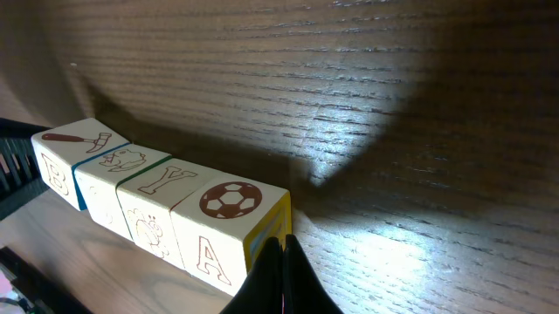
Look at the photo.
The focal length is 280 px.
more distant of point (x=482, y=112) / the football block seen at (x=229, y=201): the football block seen at (x=229, y=201)
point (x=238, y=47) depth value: 8.8 cm
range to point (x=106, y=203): 11.6 cm
